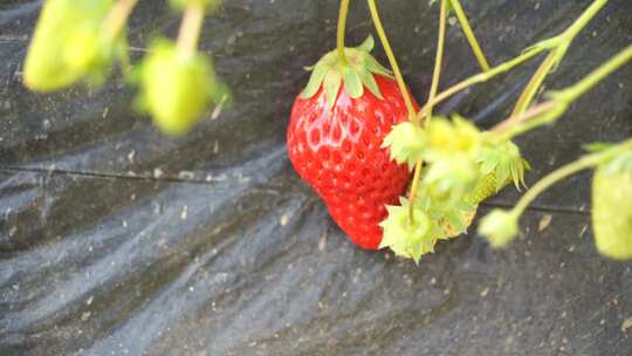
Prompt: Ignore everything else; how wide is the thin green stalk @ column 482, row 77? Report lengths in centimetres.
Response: 0.2cm or so.

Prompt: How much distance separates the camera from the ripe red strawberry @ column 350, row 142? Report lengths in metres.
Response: It's about 0.349m away.

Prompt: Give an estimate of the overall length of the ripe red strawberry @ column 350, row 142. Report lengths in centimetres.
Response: I'd say 5.3cm.

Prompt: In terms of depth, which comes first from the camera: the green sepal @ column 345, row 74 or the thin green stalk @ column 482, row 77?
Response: That would be the thin green stalk.

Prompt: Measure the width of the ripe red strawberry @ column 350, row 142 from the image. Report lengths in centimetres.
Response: About 3.3cm, judging by the image.

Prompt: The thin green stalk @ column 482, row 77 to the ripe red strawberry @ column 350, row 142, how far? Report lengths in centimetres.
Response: That's roughly 7.5cm.

